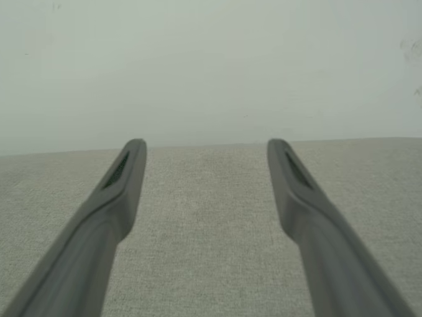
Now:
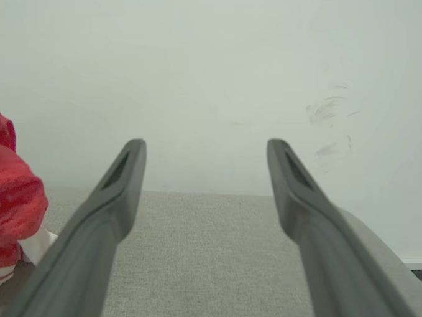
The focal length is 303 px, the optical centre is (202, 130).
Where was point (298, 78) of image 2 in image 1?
[388, 12]
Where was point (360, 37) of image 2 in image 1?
out of view
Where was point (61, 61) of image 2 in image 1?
[149, 35]
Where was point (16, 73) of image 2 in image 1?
[112, 53]
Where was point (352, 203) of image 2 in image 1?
out of view
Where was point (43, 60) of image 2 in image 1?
[133, 37]
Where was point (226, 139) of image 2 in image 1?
[313, 88]
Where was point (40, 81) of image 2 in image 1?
[132, 57]
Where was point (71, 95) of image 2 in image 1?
[161, 66]
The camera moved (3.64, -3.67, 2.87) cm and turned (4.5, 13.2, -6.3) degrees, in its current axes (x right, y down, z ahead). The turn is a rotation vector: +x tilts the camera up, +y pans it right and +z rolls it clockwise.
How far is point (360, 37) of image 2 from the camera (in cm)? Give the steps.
Match in image 1: out of view, so can't triangulate
Depth ≈ 61.3 cm
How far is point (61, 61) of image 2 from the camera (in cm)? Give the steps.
Match in image 1: (149, 35)
Lens distortion: small
Without the rotation = (149, 35) rotated by (-4.5, -13.2, 6.3) degrees = (85, 46)
Disparity in x = 85 − 61 = 24 px
Pixels from centre = 85 − 202 = -117 px
Depth = (focal length × move right − pixels from centre × move ahead) ÷ disparity = (303 × 3.64 − (-117) × 2.87) ÷ 24 = (1102.92 − (-335.79)) ÷ 24 = 1438.71 ÷ 24 = 59.9 cm
